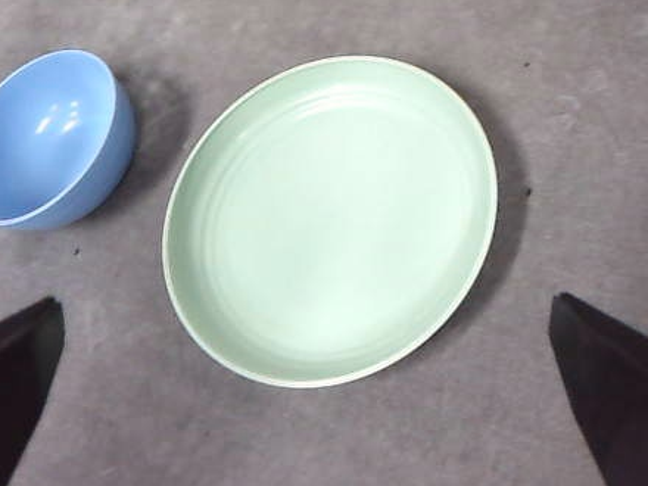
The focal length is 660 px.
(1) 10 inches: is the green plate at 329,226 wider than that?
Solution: no
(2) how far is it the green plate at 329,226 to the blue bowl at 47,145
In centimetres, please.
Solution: approximately 25.4 centimetres
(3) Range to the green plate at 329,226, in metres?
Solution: approximately 0.387 metres
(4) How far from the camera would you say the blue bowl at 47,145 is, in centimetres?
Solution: approximately 51.6 centimetres
